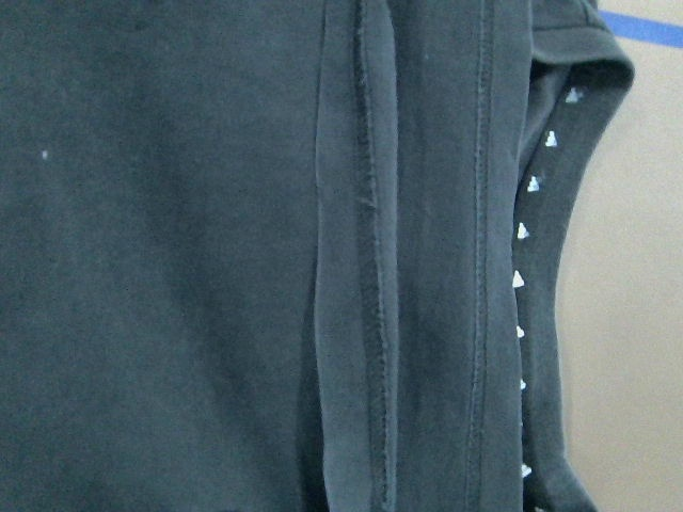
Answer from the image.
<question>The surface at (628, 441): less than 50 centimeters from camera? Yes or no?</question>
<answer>yes</answer>
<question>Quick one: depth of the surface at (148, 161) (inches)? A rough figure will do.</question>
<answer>Around 7 inches.</answer>
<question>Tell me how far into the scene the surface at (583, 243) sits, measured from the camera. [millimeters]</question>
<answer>Looks like 208 millimeters.</answer>
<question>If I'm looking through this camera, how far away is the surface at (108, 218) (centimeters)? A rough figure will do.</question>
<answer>Roughly 16 centimeters from the viewpoint.</answer>
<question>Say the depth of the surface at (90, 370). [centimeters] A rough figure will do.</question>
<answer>That's 16 centimeters.</answer>
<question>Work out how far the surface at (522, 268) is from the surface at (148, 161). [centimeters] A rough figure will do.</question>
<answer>Around 14 centimeters.</answer>
